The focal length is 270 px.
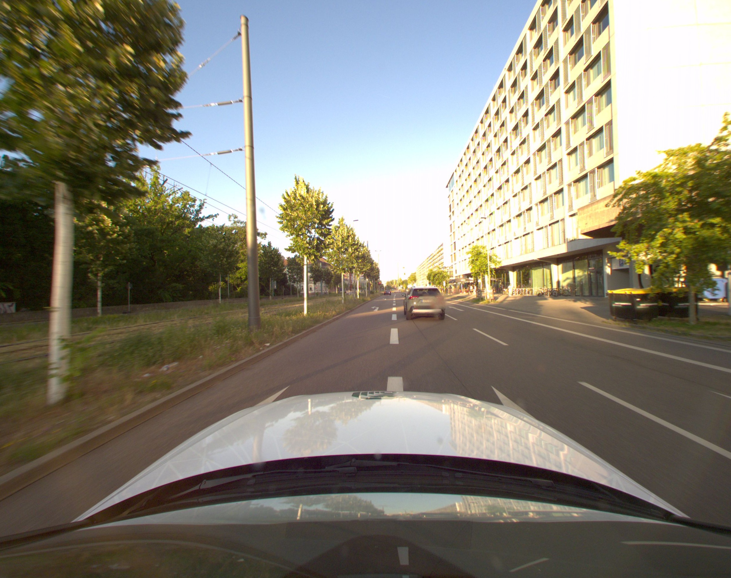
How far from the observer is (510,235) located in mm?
37731

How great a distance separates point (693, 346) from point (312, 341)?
9.93 m

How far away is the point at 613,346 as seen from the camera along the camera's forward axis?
7.03 metres

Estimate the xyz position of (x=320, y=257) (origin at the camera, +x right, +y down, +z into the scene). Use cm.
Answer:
(-247, -143, 1343)

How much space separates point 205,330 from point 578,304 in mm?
21766

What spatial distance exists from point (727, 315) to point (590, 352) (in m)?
9.70

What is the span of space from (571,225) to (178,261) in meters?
44.0

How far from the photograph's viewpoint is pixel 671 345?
699cm

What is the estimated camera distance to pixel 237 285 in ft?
172

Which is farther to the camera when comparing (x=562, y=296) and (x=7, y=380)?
(x=562, y=296)

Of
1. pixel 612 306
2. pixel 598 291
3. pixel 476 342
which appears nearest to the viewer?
pixel 476 342

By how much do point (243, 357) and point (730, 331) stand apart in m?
13.6

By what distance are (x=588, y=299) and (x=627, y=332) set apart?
16.3 meters

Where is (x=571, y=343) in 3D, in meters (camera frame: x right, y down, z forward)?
(5.44, 1.49, 7.40)

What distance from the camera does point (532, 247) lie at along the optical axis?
104ft

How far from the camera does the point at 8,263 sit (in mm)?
20449

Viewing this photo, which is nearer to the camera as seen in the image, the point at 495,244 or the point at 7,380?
the point at 7,380

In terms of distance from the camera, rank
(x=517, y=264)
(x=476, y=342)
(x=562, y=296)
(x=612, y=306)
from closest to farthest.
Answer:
(x=476, y=342) < (x=612, y=306) < (x=562, y=296) < (x=517, y=264)

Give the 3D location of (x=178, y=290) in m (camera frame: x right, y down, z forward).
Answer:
(-24.75, 0.35, 35.29)

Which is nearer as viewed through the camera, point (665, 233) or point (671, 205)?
point (671, 205)

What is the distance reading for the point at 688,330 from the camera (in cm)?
846

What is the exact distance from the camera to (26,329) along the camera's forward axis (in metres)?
10.0

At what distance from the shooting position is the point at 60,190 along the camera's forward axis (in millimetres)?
3706
